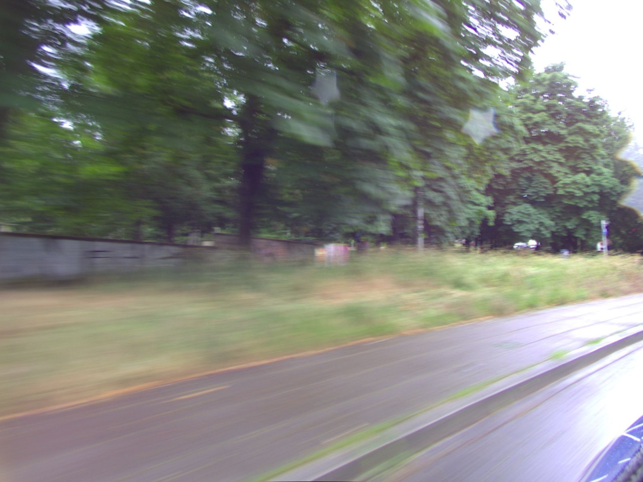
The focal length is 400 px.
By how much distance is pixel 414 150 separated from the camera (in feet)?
32.2

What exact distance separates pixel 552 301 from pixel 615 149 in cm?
3768

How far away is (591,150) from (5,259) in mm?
40139

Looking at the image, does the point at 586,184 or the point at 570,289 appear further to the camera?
the point at 586,184

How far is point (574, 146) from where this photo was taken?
3961 centimetres

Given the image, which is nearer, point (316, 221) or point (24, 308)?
point (24, 308)

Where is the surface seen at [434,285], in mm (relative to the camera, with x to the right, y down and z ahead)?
(2581, 984, 9187)

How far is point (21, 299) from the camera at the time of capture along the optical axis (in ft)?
15.7

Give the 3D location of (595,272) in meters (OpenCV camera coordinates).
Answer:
(8.52, 0.94, 12.59)

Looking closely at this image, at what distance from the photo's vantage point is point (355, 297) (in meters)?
7.37

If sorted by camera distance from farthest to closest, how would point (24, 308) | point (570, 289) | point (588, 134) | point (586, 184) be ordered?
point (588, 134) → point (586, 184) → point (570, 289) → point (24, 308)

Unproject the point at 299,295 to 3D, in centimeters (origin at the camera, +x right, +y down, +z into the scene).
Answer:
(-36, 88, 664)

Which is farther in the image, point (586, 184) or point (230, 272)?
point (586, 184)

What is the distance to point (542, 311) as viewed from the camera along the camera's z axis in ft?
26.6

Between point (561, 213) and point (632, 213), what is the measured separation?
11307 mm

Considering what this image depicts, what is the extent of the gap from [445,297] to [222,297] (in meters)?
4.50

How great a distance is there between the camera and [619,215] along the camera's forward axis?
4466 centimetres

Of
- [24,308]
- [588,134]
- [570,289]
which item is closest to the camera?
[24,308]

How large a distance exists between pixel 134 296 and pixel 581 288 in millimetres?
10654

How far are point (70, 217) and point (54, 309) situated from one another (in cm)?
1453

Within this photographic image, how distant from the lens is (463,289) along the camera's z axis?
9202mm

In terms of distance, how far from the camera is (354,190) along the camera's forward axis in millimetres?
8132

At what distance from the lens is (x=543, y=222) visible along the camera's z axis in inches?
1289
